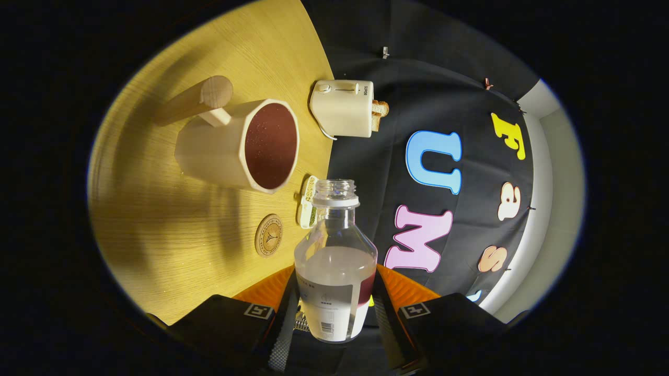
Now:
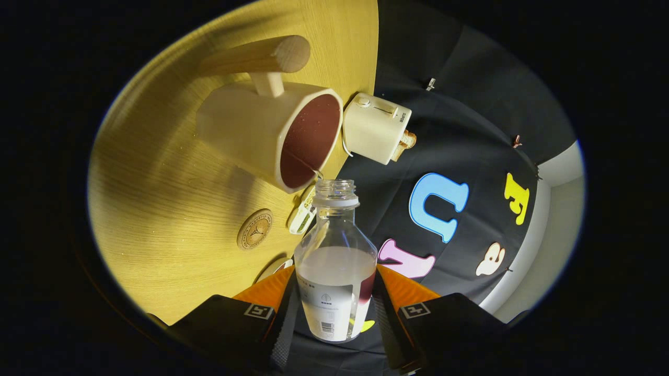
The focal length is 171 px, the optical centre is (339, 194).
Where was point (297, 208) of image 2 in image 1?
[300, 204]
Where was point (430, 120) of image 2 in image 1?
[399, 84]
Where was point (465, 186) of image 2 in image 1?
[455, 134]
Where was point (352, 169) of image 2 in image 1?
[342, 151]
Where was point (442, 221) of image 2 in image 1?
[445, 173]
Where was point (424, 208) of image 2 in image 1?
[423, 166]
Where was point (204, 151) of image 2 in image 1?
[196, 184]
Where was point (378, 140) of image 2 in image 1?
[352, 117]
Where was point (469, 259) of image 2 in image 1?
[486, 206]
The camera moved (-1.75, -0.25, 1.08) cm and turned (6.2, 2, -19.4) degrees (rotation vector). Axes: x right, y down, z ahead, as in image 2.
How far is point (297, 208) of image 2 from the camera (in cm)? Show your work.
In image 1: (300, 204)
Lens distortion: small
Without the rotation = (300, 204) rotated by (-6.2, -2, 19.4) degrees = (289, 208)
Shift in x = 289 - 297 = -8 px, too small to triangulate
Estimated depth: about 36.7 cm
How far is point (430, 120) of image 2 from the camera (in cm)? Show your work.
In image 1: (399, 84)
Lens distortion: too large to triangulate
Estimated depth: about 81.7 cm
